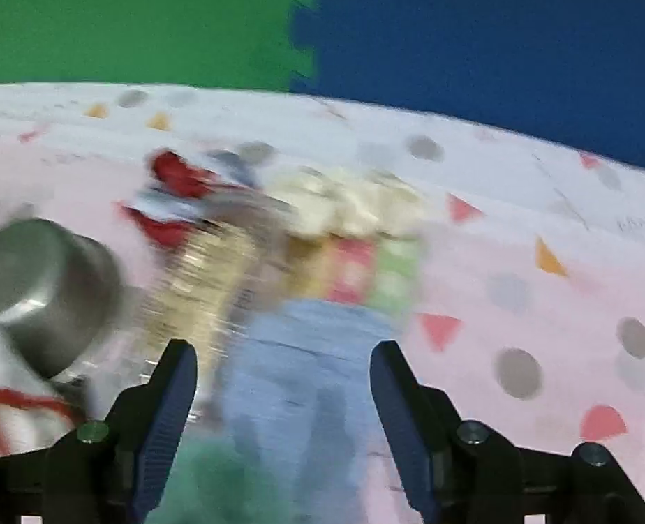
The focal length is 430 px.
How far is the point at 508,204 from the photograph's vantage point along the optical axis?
11.98 inches

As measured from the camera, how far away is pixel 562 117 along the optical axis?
344 mm

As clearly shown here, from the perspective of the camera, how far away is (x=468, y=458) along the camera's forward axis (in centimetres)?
7.3

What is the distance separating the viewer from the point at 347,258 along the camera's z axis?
0.229m

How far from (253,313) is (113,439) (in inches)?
4.84

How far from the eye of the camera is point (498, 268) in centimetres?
26.4

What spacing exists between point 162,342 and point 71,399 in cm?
6.6

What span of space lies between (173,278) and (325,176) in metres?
0.109

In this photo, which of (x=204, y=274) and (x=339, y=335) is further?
(x=204, y=274)

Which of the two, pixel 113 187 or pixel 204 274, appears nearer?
pixel 204 274

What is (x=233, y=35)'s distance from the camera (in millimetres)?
364

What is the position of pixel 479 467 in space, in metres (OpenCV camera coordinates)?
(0.029, 0.038, 0.069)

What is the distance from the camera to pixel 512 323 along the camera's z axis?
0.782 feet

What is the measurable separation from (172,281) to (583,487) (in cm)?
19.8

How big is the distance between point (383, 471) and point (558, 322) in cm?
14.4

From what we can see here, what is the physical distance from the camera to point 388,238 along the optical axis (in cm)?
23.8

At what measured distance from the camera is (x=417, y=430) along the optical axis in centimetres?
8.1

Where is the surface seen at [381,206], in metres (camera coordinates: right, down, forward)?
(0.032, -0.030, 0.228)

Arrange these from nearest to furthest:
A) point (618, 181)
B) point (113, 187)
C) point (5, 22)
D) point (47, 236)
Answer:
point (47, 236) < point (113, 187) < point (618, 181) < point (5, 22)

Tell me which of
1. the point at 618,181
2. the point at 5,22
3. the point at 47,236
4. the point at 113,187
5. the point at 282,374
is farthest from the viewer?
the point at 5,22

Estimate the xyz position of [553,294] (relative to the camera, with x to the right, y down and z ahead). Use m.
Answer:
(0.152, 0.023, 0.253)

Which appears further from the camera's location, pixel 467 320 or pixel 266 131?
pixel 266 131

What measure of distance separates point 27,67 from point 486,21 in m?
0.535
